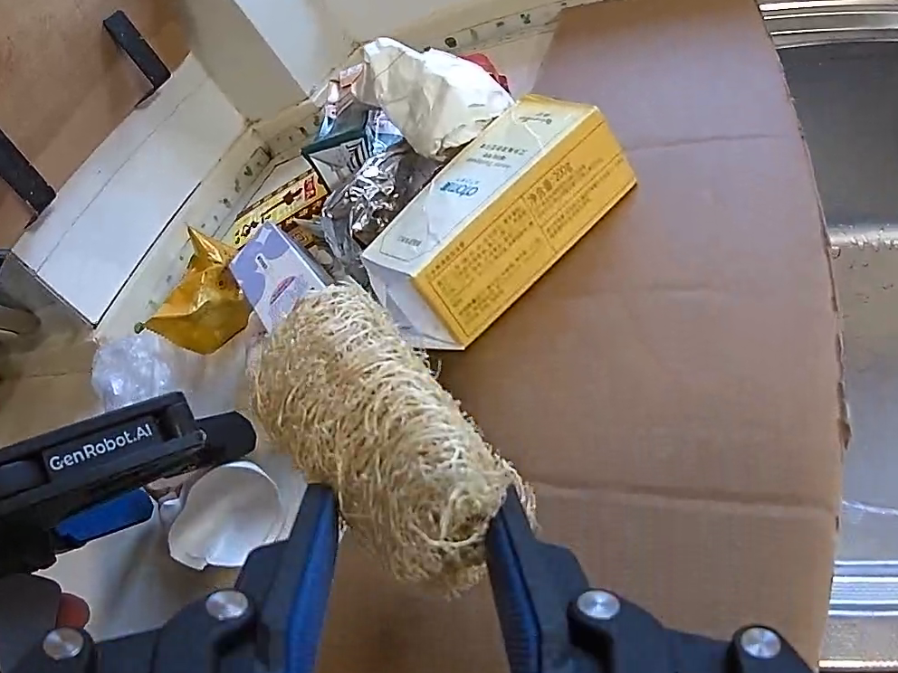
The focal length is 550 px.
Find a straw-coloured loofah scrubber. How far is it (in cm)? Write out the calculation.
Position in the image: (380, 419)
Opposite edges: (334, 490), (443, 388)
Size in the image = √((443 - 334)² + (490 - 388)²) = 149 px
True size ≈ 3.2 cm
Distance = focal length × true size / size in the image = 550 × 3.2 / 149 = 11.8 cm
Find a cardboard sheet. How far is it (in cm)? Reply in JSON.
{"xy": [662, 294], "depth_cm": 18.8}
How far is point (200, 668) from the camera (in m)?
0.060
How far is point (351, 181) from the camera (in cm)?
25.7
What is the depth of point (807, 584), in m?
0.106
